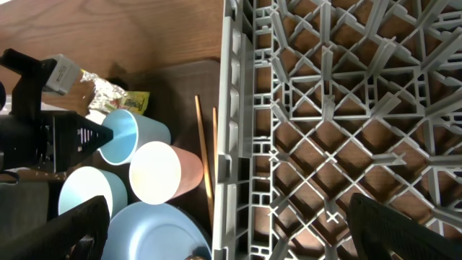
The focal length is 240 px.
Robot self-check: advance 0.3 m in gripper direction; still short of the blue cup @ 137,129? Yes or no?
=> No.
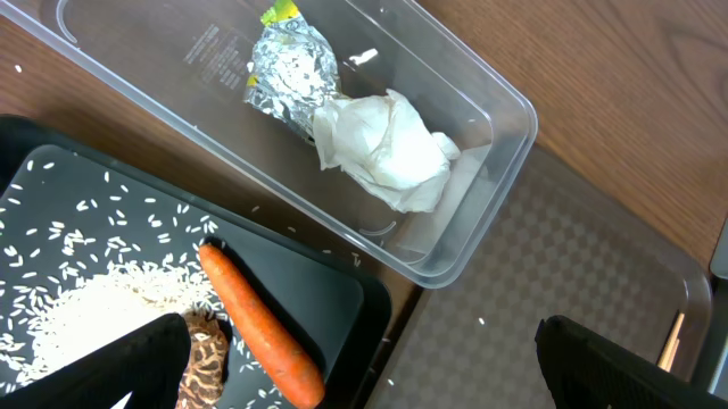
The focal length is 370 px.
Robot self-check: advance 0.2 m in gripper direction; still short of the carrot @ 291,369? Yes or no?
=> No.
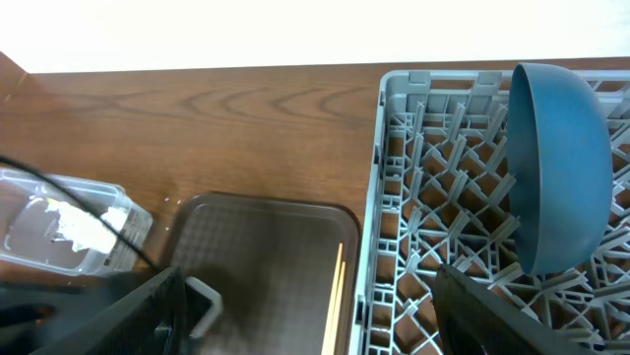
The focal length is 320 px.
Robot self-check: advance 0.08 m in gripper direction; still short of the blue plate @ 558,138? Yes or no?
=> Yes.
